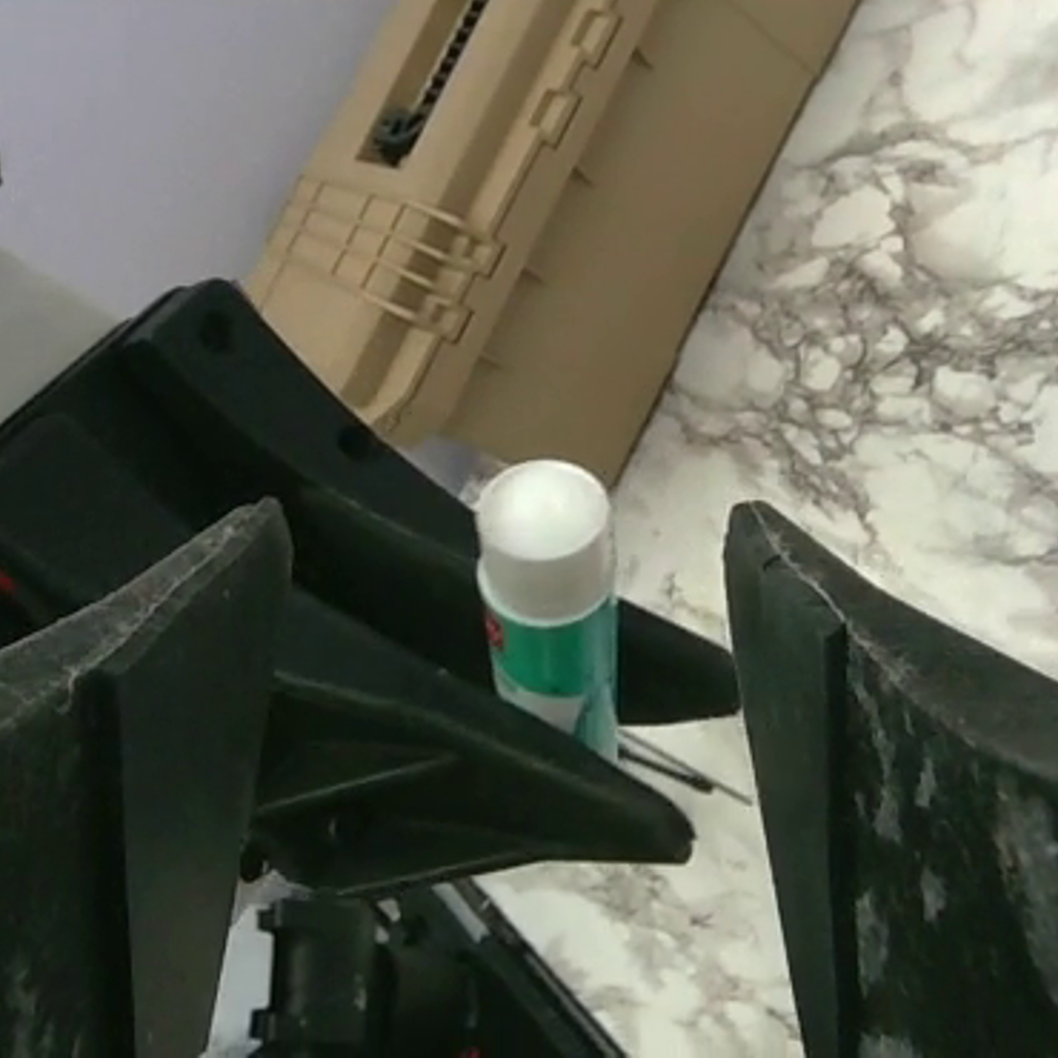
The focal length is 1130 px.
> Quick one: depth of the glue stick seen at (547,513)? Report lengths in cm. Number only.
15.1
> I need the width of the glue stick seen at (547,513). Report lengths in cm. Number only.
1.9
